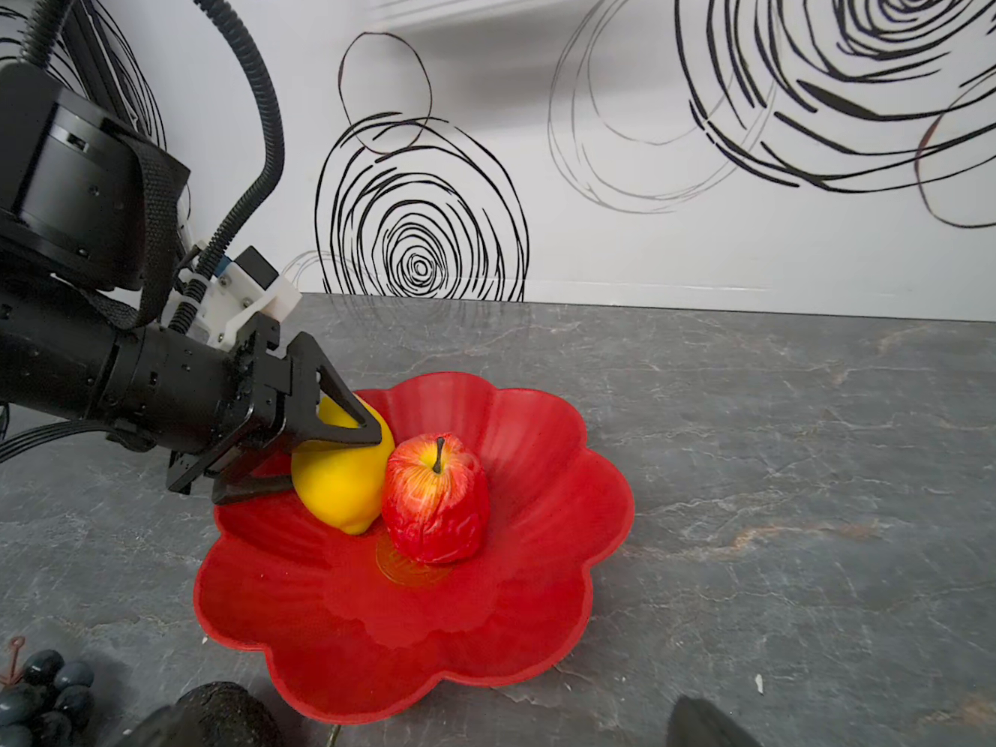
Query: To approach the lemon, should a gripper at the image's centre head right or left in the picture?
[1] left
[2] right
Result: [1]
Query: When the lemon is dragged toward the photo's centre, which side of it leads, right or left?
[1] left
[2] right
Result: [2]
